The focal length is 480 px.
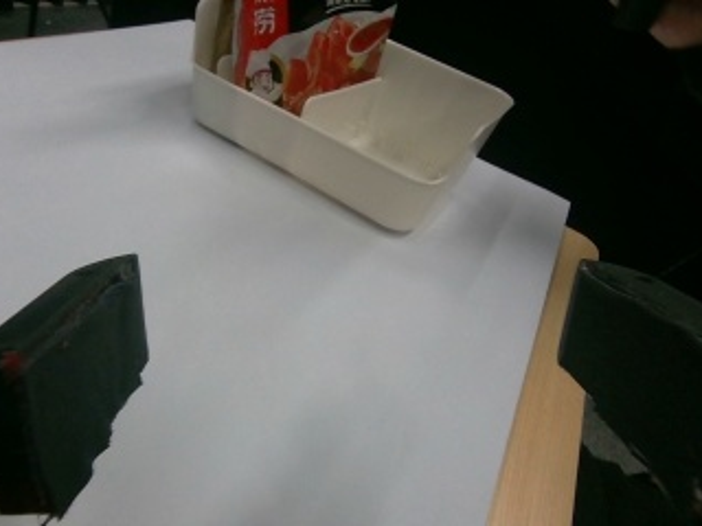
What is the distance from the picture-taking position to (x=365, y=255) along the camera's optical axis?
0.330 meters

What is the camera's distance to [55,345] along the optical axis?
0.201 feet

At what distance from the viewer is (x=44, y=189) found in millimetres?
275

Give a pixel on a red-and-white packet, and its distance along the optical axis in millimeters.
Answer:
(327, 55), 366 millimeters

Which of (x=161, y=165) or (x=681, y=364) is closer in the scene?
(x=681, y=364)

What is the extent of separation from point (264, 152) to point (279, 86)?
5.1cm

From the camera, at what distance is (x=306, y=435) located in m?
0.212

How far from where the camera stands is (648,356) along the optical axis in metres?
0.076

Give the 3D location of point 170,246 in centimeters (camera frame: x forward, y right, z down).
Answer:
(27.4, -10.7, -1.0)

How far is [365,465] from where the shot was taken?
21.0 cm

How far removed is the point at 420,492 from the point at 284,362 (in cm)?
8.5

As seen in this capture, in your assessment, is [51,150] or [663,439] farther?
[51,150]

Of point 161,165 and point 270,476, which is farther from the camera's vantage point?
point 161,165

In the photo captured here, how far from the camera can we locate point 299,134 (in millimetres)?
342

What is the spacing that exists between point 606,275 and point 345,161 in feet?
0.859

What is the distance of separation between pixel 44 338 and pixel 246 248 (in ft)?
0.773

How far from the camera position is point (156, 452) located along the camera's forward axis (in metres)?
0.184

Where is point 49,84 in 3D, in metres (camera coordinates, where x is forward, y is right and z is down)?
(0.369, -0.248, -0.147)
